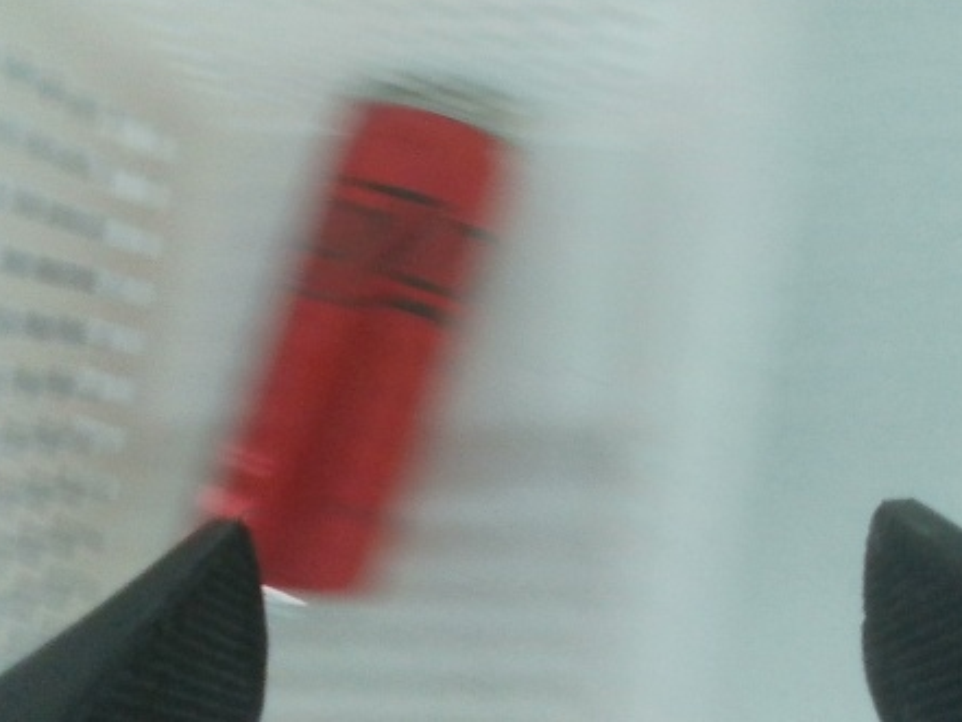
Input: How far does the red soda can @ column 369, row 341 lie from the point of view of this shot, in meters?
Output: 0.270 m
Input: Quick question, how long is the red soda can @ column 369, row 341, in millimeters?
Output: 137 mm
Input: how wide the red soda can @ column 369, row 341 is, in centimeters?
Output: 4.4 cm
